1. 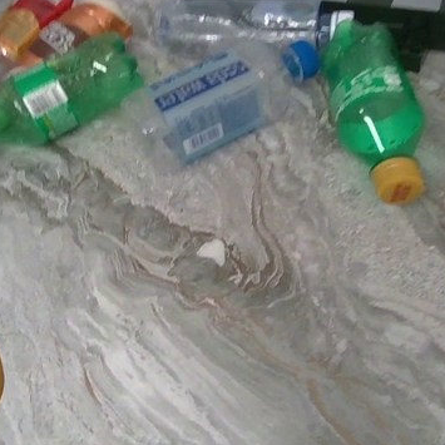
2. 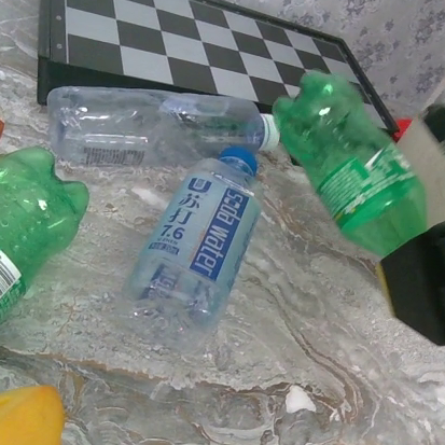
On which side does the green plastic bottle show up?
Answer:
Right.
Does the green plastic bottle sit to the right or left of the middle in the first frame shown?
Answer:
Left.
